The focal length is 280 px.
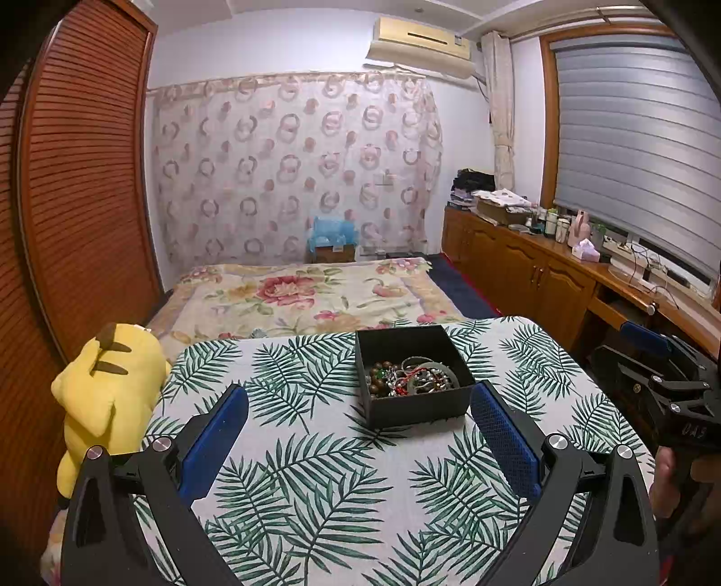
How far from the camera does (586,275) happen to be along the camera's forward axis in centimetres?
102.2

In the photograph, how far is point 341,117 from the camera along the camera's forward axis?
1.74m

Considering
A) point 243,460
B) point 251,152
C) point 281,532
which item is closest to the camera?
point 281,532

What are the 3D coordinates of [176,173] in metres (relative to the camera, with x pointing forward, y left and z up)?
(1.602, 1.407, 1.021)

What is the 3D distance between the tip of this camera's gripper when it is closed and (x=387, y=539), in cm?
18.8

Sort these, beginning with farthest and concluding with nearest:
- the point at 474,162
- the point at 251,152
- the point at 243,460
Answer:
the point at 474,162 → the point at 251,152 → the point at 243,460

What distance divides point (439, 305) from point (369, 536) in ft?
3.44

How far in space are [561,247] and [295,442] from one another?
171.9cm

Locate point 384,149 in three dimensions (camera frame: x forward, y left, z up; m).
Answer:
(1.917, -0.185, 1.227)

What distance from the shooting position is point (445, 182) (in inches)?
84.63

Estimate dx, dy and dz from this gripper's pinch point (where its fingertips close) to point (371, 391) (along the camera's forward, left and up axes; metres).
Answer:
(0.191, -0.014, -0.066)

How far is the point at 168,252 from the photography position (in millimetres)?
1865

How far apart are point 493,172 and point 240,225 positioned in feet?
7.18

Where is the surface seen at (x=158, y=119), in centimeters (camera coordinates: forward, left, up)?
(133.2, 155.9, 145.2)

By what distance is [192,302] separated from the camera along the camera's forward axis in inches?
40.63

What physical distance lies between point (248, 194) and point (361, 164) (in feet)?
2.95

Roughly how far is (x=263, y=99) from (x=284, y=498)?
2.25m

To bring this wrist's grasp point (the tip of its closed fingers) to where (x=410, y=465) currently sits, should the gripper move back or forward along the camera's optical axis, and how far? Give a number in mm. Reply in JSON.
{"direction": "forward", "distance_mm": 130}

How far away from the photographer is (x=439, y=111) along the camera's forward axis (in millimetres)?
1832

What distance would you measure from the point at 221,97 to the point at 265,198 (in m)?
0.93

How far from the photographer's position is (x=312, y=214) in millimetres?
2069

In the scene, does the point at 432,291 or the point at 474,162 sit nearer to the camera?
the point at 432,291

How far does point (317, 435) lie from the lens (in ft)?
0.97

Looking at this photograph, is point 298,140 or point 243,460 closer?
point 243,460

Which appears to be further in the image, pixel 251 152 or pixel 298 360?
pixel 251 152

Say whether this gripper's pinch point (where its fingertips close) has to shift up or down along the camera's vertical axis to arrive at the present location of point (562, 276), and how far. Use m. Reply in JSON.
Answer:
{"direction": "up", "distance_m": 0.194}

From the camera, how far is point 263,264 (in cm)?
213.9
